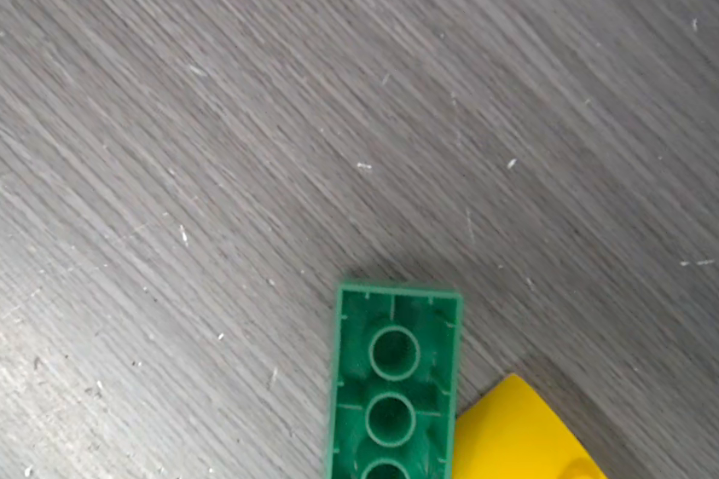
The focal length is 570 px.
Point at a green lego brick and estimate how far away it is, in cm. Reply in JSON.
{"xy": [397, 327], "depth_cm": 14.7}
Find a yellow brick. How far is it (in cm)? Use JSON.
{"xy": [529, 476], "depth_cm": 14.8}
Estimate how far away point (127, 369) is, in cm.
17.1
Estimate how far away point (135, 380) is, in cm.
17.1
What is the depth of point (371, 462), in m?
0.145
